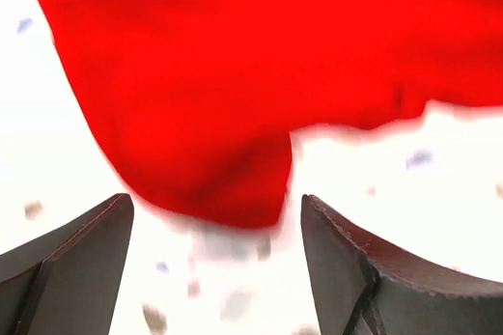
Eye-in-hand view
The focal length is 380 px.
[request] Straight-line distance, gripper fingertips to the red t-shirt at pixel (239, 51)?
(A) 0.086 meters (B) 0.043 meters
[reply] (A)
